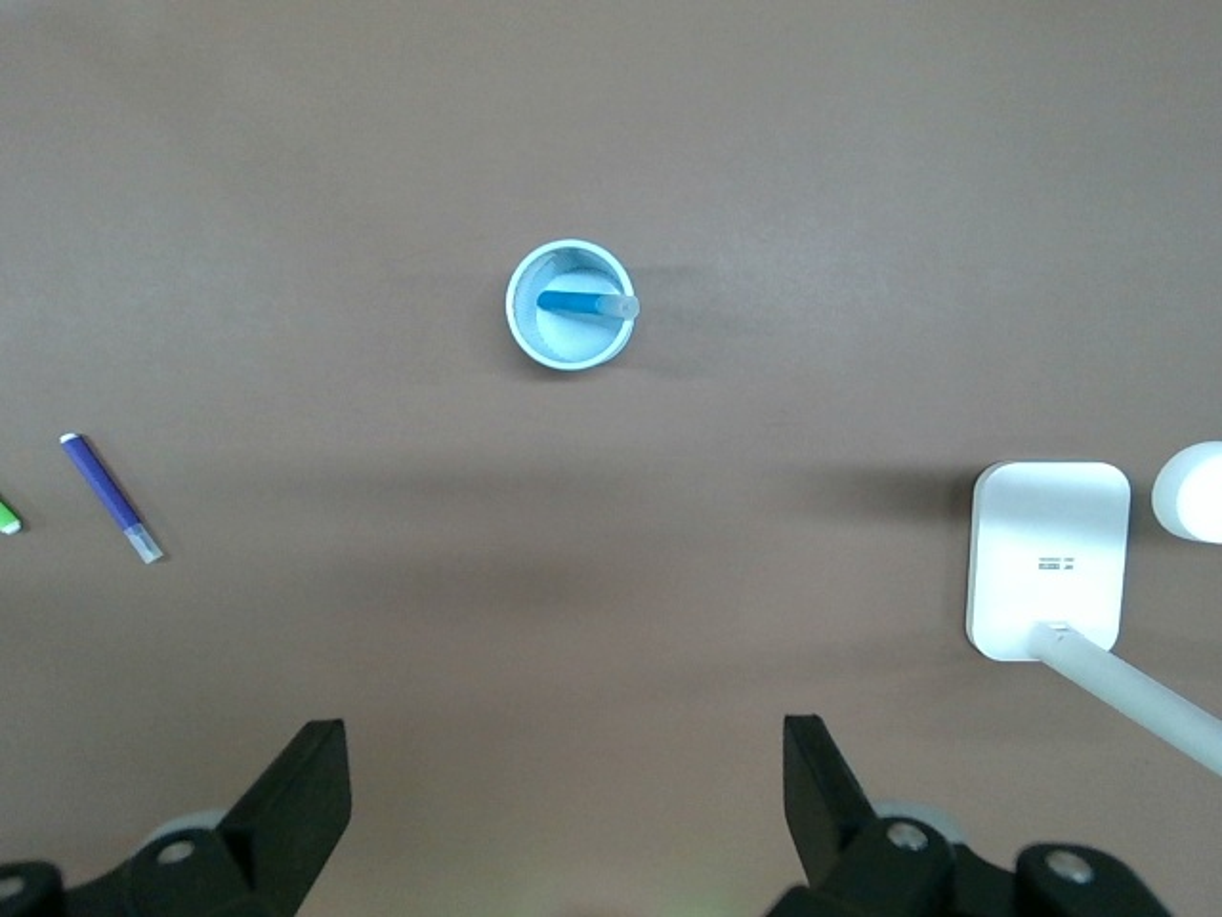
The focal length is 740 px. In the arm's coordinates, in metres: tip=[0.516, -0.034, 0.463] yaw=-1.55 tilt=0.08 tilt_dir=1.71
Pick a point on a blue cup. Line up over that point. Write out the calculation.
Blue cup: at (529, 337)
Going straight down, the gripper lands at: (641, 462)
Offset right in the image ≈ -0.079 m
Offset up in the image ≈ 0.104 m
Image right, in the arm's axes = (cos(yaw), sin(yaw)) = (cos(-1.55), sin(-1.55)) = (0.021, -1.000)
Image up, in the arm's axes = (-sin(yaw), cos(yaw)) = (1.000, 0.021)
Move = offset right × image right + offset up × image up = -0.079 × (0.021, -1.000) + 0.104 × (1.000, 0.021) = (0.102, 0.081) m
Target = tip + move = (0.516, -0.034) + (0.102, 0.081) = (0.618, 0.047) m
Length of the move = √(0.102² + 0.081²) = 0.130 m
Already lined up (within 0.02 m)? 0.130 ≥ 0.02, so no
